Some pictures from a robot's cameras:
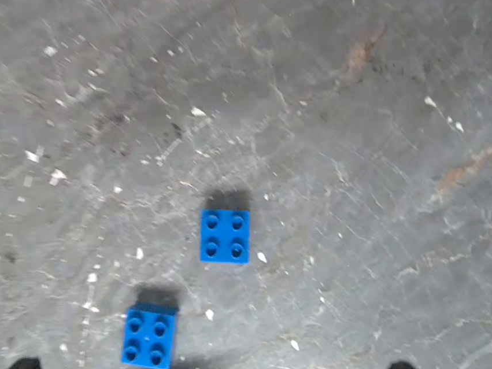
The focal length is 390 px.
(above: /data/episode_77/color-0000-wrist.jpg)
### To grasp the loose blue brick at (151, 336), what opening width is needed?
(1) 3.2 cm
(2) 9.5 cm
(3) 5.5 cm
1

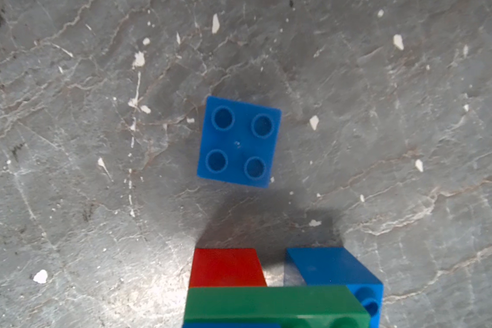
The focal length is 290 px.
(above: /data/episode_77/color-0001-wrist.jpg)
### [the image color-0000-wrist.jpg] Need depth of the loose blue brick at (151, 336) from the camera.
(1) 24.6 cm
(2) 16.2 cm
1

